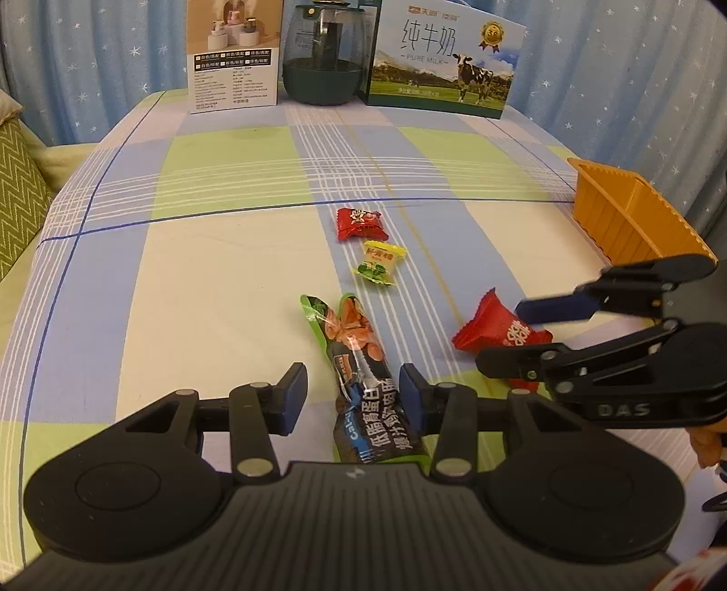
Question: What's nearer the camera in this picture, the spot at pixel x=459, y=445 or the spot at pixel x=490, y=233?
A) the spot at pixel x=490, y=233
B) the spot at pixel x=459, y=445
Answer: B

Question: Has the spot at pixel x=381, y=287 got more than 10 cm of space between it and the camera?
A) No
B) Yes
Answer: B

Question: Depth ordering question: the spot at pixel x=312, y=34 in front of the spot at pixel x=392, y=105 relative to the camera?
A) No
B) Yes
Answer: B

Question: What distance is there between the spot at pixel x=381, y=287 and the spot at pixel x=237, y=257?
A) 10.5 cm
B) 21.5 cm
Answer: A

Question: What depth does the camera see the spot at pixel x=237, y=257 at?
A) 50.2 cm
B) 23.6 cm
Answer: B

Question: How far is the spot at pixel x=465, y=218 from where the picture was taken?
A) 30.6 cm
B) 20.2 cm
Answer: A

Question: Can you estimate how far the spot at pixel x=392, y=105 is from the spot at pixel x=465, y=218?
A) 16.1 cm
B) 29.6 cm
Answer: B

